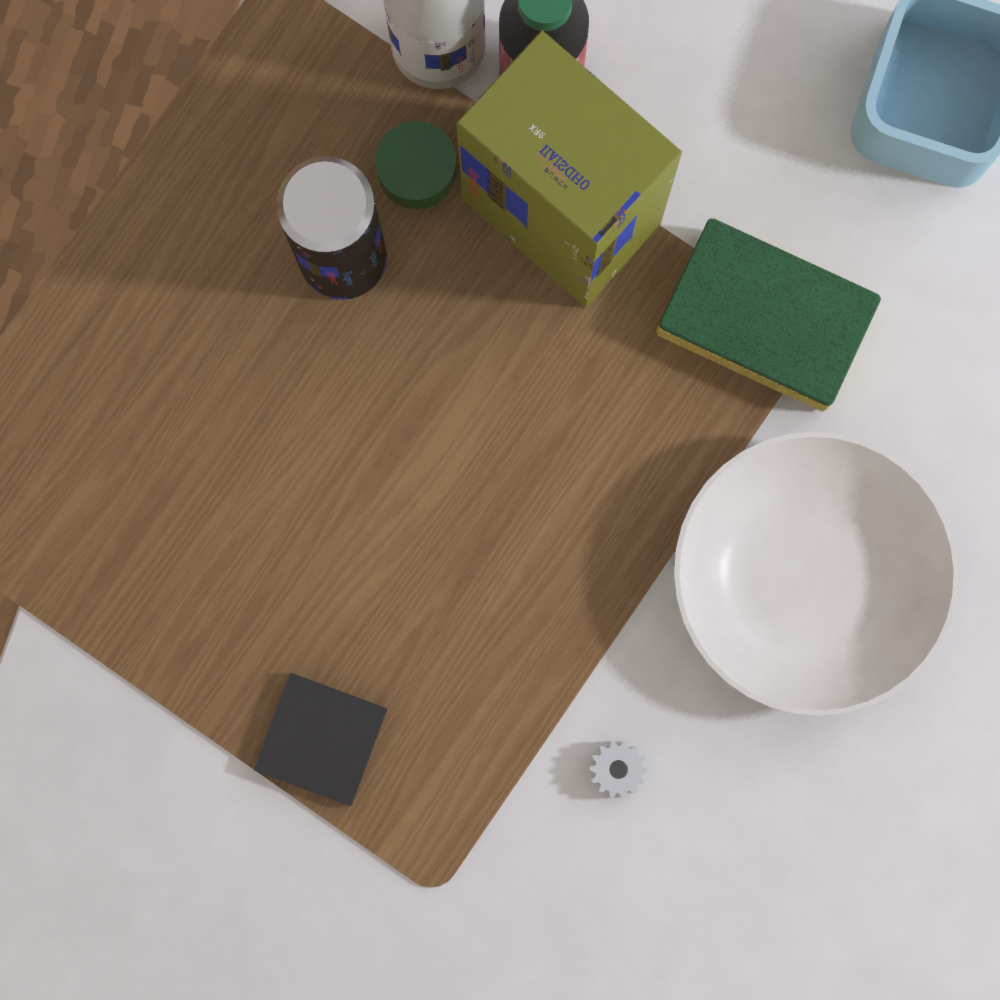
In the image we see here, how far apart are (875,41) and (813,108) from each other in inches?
2.25

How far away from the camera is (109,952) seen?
1245 millimetres

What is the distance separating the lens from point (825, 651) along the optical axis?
1260 mm

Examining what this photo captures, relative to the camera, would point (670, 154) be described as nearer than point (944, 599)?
Yes

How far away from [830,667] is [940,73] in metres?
0.368

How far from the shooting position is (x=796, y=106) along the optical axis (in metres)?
1.302

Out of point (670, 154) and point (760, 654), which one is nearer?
point (670, 154)

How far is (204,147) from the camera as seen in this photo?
129.7cm

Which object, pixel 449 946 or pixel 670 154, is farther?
pixel 449 946

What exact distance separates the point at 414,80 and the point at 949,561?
0.430m

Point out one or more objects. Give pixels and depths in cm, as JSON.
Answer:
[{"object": "tile", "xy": [320, 739], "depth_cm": 124.7}, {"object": "sponge", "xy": [768, 315], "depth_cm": 125.6}]

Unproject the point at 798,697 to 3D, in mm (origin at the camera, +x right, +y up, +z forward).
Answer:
(173, -114, 1236)

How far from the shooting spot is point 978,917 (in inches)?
49.06

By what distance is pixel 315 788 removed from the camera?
4.082 feet

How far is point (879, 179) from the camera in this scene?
1297 mm

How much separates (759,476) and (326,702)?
28.7 centimetres

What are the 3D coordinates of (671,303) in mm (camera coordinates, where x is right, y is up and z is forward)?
(101, 116, 1257)

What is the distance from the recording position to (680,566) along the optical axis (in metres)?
1.234
